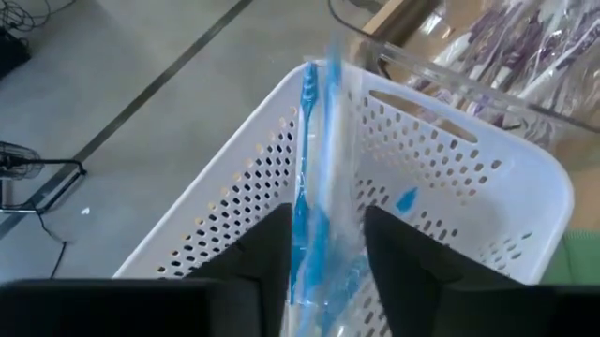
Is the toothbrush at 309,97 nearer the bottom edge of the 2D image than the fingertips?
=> no
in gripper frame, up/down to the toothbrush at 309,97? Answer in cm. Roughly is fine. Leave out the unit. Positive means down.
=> -4
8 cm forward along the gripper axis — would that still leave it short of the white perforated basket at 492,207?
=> no
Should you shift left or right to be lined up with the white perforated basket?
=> right
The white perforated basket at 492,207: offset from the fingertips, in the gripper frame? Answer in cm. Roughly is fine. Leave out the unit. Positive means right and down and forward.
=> [10, 2, 5]
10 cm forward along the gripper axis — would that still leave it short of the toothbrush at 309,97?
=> no
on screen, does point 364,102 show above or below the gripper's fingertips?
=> above
